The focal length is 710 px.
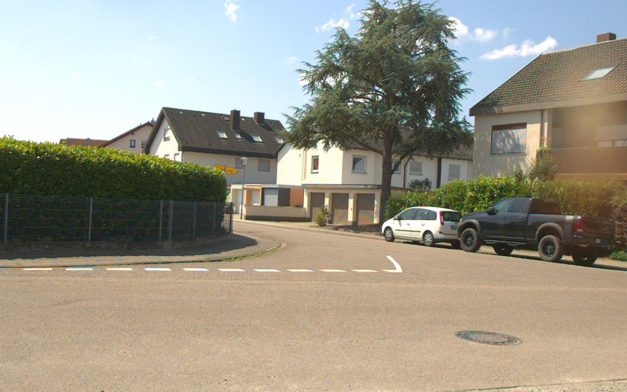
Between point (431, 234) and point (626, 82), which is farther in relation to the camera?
point (626, 82)

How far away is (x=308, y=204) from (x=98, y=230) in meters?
35.8

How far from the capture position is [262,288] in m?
11.3

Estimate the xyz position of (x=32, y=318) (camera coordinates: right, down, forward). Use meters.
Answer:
(-3.05, 1.27, 7.62)

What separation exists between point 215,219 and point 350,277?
36.3 feet

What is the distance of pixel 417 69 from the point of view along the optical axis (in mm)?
37413

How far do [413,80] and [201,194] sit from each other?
79.5ft

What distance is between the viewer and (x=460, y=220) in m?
27.1

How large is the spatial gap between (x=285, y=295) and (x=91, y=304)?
113 inches

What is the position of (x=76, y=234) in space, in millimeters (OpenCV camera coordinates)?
(-5953, 931, 17660)

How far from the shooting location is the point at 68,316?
25.4ft

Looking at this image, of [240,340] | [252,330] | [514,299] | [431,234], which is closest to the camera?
[240,340]

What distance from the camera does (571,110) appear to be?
36.3 m

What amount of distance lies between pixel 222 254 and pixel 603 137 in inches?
903

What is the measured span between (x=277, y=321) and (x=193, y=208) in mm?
13897

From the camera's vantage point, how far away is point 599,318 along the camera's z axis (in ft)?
32.4

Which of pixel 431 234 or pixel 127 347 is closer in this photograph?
pixel 127 347

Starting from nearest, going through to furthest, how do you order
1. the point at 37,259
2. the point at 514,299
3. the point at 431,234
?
the point at 514,299 < the point at 37,259 < the point at 431,234

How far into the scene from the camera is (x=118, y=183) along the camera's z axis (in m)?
18.3

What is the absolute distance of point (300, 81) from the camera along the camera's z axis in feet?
143

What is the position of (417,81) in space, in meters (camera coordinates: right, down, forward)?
(5.48, -5.75, 37.36)

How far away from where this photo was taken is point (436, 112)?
38.1 m

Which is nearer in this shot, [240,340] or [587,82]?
[240,340]
